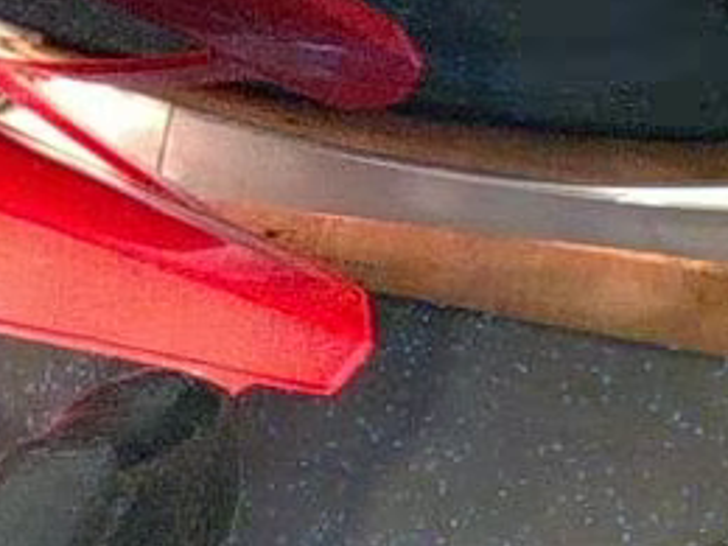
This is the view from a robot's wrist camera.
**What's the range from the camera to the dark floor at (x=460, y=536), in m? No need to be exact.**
About 0.66 m.

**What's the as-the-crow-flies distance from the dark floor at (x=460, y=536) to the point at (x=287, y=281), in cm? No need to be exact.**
Roughly 19 cm in a straight line.

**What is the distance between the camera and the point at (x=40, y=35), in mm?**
Looks like 669 mm.

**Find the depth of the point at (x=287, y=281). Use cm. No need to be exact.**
Estimated at 62 cm.

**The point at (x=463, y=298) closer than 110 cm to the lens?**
yes

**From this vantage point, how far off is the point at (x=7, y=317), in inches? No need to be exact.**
About 17 in from the camera.

